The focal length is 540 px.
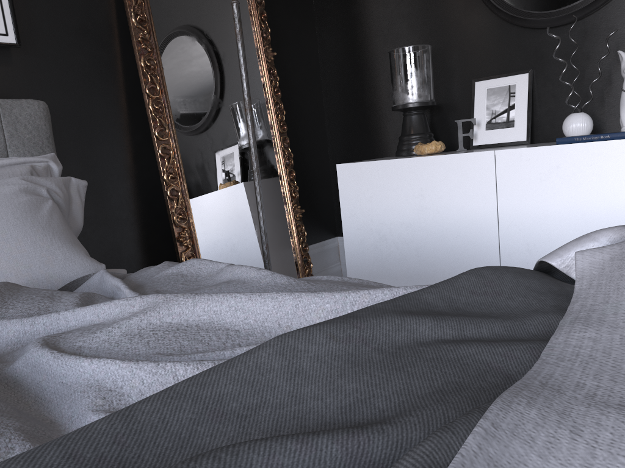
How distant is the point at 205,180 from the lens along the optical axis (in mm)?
2883

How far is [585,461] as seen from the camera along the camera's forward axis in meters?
0.41

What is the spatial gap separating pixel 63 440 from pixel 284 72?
3.35m

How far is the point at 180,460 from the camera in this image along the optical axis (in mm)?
491

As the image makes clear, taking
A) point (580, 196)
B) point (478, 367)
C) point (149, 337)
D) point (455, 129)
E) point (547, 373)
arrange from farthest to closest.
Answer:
point (455, 129), point (580, 196), point (149, 337), point (478, 367), point (547, 373)

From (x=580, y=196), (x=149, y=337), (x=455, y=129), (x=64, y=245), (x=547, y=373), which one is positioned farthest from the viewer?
(x=455, y=129)

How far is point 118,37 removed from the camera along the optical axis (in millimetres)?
2620

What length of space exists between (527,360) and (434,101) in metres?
2.78

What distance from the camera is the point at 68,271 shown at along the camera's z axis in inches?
63.5

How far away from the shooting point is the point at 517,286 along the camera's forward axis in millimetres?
907

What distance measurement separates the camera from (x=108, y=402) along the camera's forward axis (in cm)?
71

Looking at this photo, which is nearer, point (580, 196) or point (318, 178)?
point (580, 196)

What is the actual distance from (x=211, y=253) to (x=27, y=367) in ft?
6.85

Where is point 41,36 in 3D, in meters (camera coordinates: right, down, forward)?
(-1.17, -0.90, 2.33)

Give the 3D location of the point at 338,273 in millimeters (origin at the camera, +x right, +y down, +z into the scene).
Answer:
(192, 216, 4006)

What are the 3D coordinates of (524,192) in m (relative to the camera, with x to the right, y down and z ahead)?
(0.98, -0.24, 2.50)

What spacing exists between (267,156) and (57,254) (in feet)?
5.96

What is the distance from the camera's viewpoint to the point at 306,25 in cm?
372

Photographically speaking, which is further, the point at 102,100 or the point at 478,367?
the point at 102,100

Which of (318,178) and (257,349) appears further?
(318,178)

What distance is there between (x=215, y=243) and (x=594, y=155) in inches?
73.2

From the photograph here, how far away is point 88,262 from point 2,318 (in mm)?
613

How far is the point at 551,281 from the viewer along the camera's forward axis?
0.95 m
